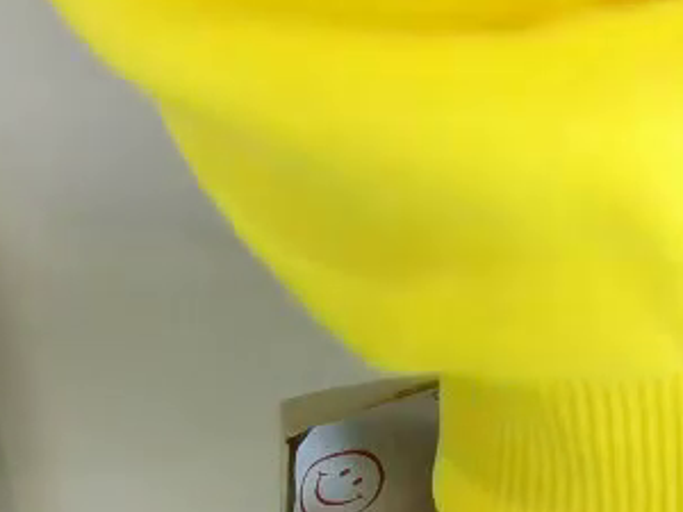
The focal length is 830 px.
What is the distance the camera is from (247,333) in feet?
1.02

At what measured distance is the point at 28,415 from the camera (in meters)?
0.31

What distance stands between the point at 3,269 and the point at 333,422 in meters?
0.20

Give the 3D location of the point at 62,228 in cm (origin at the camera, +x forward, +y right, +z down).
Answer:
(29.9, -10.5, -1.2)

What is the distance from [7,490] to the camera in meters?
0.32

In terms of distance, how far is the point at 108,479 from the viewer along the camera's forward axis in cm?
32.0

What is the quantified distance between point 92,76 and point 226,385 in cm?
12.9

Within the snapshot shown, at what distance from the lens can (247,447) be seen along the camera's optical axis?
0.32 metres

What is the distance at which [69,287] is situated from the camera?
0.997 feet

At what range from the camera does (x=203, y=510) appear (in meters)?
0.33

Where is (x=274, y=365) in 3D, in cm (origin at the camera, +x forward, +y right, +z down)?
(31.5, -2.6, 4.2)

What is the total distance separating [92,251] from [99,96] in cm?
5.8

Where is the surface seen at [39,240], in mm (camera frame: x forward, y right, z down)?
(299, -114, -8)

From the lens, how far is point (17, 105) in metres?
0.29

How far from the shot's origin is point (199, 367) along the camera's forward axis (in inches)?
12.32
